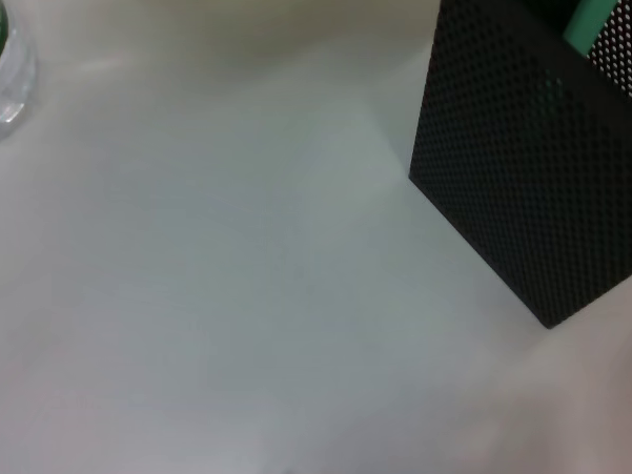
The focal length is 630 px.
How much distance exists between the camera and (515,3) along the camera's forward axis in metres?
0.12

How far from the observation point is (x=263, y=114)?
0.24m

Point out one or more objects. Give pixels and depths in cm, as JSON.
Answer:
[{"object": "pen holder", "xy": [531, 174], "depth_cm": 15.4}]

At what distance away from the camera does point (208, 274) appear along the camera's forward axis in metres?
0.22

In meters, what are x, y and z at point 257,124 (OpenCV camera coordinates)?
(-0.022, -0.042, 0.237)

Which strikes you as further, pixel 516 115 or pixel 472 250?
pixel 472 250

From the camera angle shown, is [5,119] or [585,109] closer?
[585,109]

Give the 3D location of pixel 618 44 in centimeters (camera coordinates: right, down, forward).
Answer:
(9.3, -5.9, 19.5)

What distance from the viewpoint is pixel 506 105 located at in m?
0.14

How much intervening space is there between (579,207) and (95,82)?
18.4 centimetres

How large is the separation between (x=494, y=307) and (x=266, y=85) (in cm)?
11.7

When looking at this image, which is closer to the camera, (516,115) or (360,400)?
(516,115)

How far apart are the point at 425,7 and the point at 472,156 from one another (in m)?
0.10

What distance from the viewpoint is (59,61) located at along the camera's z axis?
0.25 meters

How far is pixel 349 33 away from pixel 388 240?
3.40 inches

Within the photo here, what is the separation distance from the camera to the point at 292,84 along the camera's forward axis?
0.24 m

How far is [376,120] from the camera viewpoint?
23.5 cm

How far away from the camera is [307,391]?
0.20 metres
